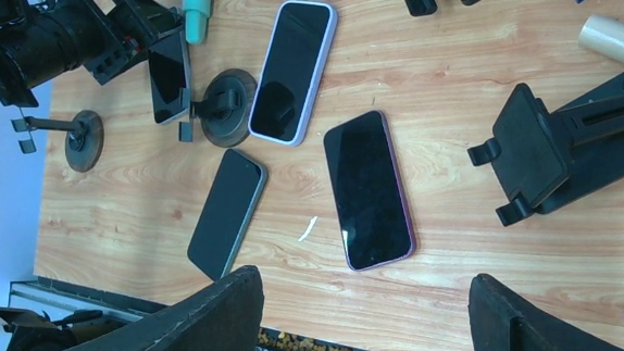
From the lens, the black phone stand at (558, 153) is about 10.9 inches away.
Laterally, the black phone stand at (558, 153) lies away from the gripper tips by 4.3 inches right.
